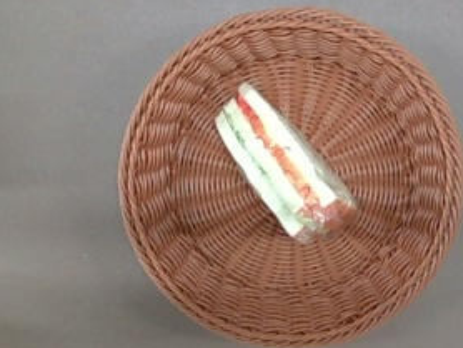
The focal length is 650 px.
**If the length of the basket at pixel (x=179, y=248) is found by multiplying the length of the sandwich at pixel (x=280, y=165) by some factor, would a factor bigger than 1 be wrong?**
No.

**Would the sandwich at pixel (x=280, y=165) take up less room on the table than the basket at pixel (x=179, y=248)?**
Yes.

